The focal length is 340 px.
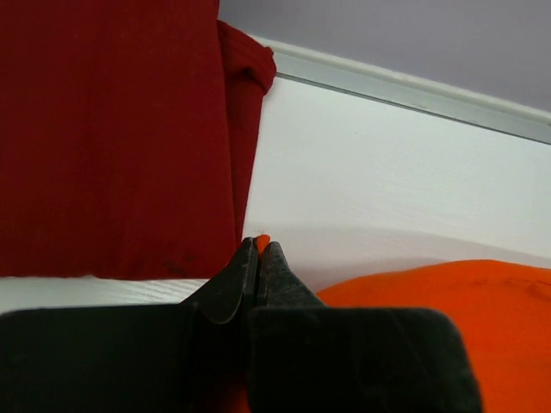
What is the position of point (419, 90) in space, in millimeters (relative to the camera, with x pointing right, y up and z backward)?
(130, 111, -308)

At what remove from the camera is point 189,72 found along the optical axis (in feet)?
0.746

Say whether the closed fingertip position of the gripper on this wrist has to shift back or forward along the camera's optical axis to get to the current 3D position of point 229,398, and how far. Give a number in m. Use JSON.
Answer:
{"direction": "back", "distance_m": 0.080}

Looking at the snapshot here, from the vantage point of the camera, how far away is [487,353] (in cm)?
23.7

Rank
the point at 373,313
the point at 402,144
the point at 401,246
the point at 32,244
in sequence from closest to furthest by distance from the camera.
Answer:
the point at 373,313
the point at 32,244
the point at 401,246
the point at 402,144

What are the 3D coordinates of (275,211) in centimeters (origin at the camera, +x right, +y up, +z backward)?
(-0.2, 0.0, -26.1)

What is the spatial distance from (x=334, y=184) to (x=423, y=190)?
0.249ft

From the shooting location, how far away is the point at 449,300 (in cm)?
24.2

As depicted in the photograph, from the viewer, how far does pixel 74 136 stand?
0.222 metres

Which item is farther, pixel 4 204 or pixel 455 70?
pixel 455 70

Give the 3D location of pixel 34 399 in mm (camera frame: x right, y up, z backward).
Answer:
(-22, -17, -30)

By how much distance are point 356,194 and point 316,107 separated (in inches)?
3.27

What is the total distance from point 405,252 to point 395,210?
35 millimetres

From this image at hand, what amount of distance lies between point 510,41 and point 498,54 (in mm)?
14

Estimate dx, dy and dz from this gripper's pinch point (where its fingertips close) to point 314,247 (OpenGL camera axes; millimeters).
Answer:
(34, -11, -108)

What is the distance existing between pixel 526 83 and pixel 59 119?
372 mm

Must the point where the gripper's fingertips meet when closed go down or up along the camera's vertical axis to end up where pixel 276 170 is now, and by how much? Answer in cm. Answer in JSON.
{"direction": "up", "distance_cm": 4.9}

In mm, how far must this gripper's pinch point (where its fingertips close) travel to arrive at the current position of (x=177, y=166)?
109

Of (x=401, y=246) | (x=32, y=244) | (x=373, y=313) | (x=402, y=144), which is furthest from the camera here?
(x=402, y=144)

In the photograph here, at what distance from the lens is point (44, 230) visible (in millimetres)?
213

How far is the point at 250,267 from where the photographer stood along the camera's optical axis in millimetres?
110

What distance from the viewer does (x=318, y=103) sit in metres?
0.288

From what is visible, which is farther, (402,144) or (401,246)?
(402,144)

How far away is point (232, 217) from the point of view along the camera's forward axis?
0.236 metres

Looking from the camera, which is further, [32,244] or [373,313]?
[32,244]

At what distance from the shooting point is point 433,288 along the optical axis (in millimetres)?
243

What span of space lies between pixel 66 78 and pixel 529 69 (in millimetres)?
356
